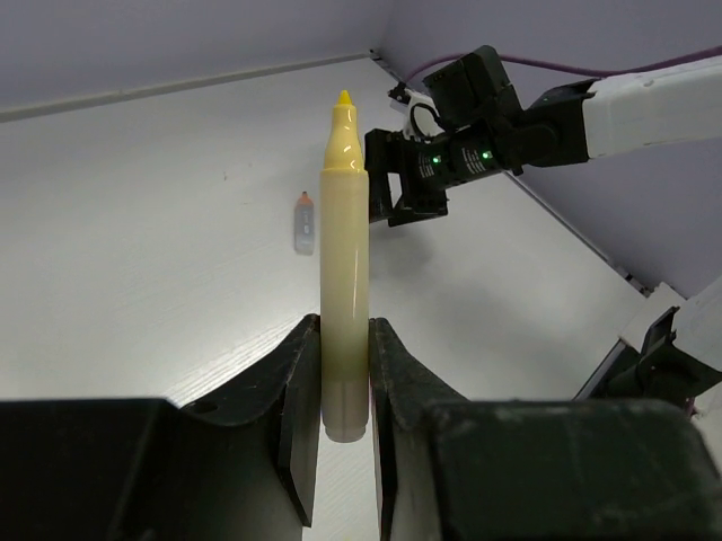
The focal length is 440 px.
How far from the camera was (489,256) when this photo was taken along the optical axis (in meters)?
0.654

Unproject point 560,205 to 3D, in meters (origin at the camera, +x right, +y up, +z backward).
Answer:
(0.366, 0.133, -0.822)

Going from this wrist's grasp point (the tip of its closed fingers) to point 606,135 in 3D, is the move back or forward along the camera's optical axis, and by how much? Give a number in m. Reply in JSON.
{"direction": "forward", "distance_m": 0.215}

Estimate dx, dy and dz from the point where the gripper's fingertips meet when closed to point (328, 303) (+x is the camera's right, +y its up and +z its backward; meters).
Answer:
(-0.004, 0.008, 0.022)

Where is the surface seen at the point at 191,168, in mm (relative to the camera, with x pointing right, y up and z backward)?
(-228, 143, -579)

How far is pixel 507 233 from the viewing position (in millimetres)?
698

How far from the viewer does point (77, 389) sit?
1.270 feet

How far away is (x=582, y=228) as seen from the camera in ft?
2.646

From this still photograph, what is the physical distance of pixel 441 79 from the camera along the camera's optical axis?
42.3 cm

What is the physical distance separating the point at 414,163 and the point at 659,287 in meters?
0.513

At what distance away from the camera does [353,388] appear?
0.120 m

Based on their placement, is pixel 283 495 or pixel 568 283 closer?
pixel 283 495

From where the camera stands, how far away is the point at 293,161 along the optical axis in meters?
0.647

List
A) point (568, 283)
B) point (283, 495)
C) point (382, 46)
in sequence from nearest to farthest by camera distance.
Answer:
point (283, 495), point (568, 283), point (382, 46)

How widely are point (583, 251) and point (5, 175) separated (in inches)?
31.93

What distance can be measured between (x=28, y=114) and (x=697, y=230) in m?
0.967

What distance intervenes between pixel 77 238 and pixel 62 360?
143 mm

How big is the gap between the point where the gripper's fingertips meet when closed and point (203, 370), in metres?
0.328

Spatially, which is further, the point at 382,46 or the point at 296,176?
the point at 382,46

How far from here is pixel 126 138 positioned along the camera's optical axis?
57.7 cm

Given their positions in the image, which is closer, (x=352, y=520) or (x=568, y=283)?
(x=352, y=520)

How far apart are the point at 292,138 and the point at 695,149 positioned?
1.962 ft

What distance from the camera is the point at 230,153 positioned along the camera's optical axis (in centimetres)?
61.8

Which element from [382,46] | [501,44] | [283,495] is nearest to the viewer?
[283,495]

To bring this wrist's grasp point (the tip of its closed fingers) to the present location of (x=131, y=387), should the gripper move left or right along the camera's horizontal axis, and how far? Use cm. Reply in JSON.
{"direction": "left", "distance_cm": 20.8}

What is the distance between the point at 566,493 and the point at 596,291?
29.02 inches

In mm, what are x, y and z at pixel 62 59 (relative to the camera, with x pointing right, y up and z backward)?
(-395, 286, -572)
